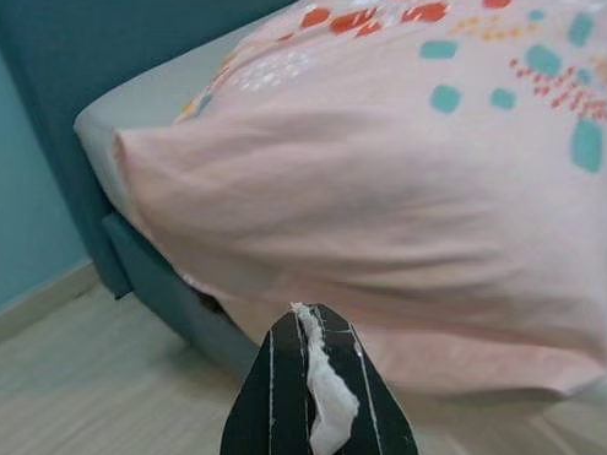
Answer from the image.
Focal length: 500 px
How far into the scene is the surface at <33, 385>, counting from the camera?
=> 0.859 meters.
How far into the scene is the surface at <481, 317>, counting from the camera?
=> 0.330 meters.
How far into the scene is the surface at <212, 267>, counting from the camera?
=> 0.425 meters.
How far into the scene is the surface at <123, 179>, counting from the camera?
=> 0.400 meters.
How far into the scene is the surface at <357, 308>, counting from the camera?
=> 0.387 meters.
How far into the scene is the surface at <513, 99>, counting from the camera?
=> 0.327 meters.
